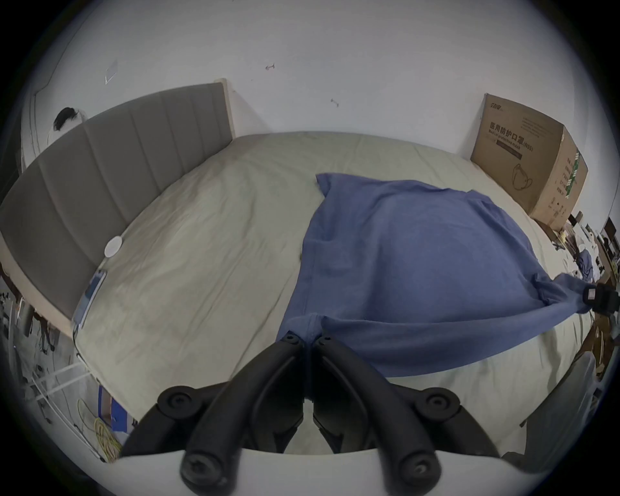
Q: For this image, determine the depth of the spot at pixel (245, 184). Use cm. Answer in a sentence.
A: From the lens, the spot at pixel (245, 184) is about 43.3 cm away.
Q: Is the spot at pixel (157, 226) at a shallower depth than the spot at pixel (408, 345)? Return a boolean.
A: False
Q: Ranking the spot at pixel (368, 148) and the spot at pixel (432, 275) by distance from the camera, which comes out farther? Answer in a sentence.
A: Measured from the camera, the farther of the spot at pixel (368, 148) and the spot at pixel (432, 275) is the spot at pixel (368, 148).
Q: Depth-wise, the spot at pixel (290, 274) or the spot at pixel (419, 349): which comes first? Answer in a sentence.
A: In the depth comparison of the spot at pixel (290, 274) and the spot at pixel (419, 349), the closer one is the spot at pixel (419, 349).
